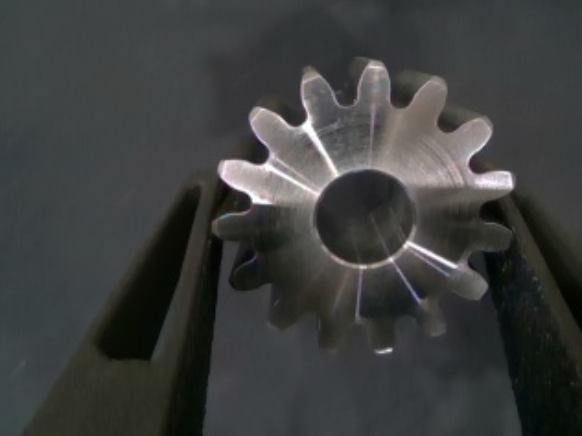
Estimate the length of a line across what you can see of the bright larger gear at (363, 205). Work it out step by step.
Physical size ~ 4.5 cm
Endpoints: (352, 327), (378, 63)
Size in the image = sqrt((378 - 352)**2 + (327 - 63)**2) = 265 px
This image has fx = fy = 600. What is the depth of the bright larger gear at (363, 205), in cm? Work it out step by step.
Distance from the camera = focal length * physical size / size in the image = 600 * 4.5 / 265 = 10.2 cm
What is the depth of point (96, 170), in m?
0.174
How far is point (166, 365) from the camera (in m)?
0.074
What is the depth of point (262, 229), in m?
0.101
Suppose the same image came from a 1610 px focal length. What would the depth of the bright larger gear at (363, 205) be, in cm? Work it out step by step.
Distance from the camera = focal length * physical size / size in the image = 1610 * 4.5 / 265 = 27.3 cm
